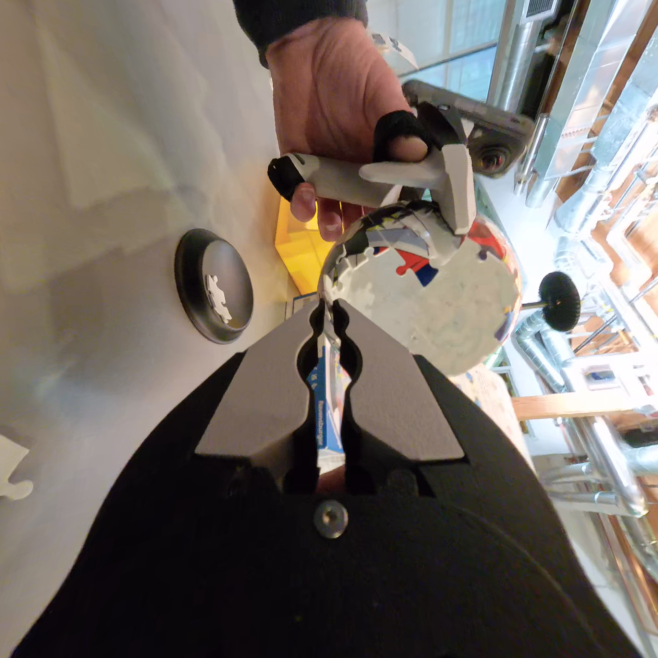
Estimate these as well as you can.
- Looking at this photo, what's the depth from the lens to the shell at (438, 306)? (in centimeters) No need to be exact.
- I'd estimate 15 cm.
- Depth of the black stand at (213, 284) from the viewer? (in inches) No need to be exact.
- 8 in from the camera.
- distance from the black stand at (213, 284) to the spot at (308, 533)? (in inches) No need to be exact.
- About 8 in apart.
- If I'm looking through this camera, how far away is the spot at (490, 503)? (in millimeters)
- The depth is 56 mm.
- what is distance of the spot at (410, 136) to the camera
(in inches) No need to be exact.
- Roughly 6 in.
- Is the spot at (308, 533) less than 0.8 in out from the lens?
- no
